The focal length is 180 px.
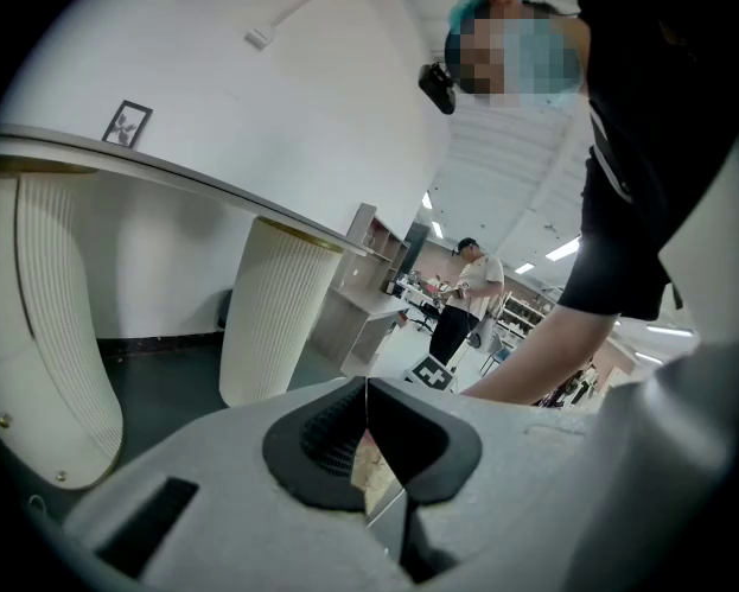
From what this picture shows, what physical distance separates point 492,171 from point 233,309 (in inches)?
127.18

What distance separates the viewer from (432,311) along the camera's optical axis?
13.000ft

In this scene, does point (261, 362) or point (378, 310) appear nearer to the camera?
point (261, 362)

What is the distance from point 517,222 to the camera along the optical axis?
2594 millimetres

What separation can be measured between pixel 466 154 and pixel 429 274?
142.46 inches

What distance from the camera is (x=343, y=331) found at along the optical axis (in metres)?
1.23

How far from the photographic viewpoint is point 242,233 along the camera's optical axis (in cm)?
65.5

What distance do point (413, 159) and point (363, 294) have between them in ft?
4.33

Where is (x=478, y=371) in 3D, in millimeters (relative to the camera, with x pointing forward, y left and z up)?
(3110, -2167, -1524)

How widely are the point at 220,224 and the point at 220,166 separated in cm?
22.7

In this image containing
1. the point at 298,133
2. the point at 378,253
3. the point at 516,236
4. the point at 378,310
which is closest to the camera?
the point at 298,133

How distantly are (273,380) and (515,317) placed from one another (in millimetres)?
6416

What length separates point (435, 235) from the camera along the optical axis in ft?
16.97

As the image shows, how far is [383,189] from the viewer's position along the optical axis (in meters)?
1.27

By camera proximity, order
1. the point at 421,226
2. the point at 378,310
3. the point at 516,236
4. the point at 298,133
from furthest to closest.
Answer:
the point at 516,236, the point at 421,226, the point at 378,310, the point at 298,133

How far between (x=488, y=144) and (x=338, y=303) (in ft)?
8.42

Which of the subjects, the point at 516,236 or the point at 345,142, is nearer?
the point at 345,142

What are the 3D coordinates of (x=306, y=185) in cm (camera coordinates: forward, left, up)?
(76.7, 31.1, 54.6)

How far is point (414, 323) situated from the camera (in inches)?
172.20

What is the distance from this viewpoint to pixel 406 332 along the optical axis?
3461mm

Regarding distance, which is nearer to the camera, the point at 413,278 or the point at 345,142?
the point at 345,142

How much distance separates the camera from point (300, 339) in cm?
56.5

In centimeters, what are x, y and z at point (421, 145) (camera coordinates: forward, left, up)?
(134.0, -49.9, 141.8)
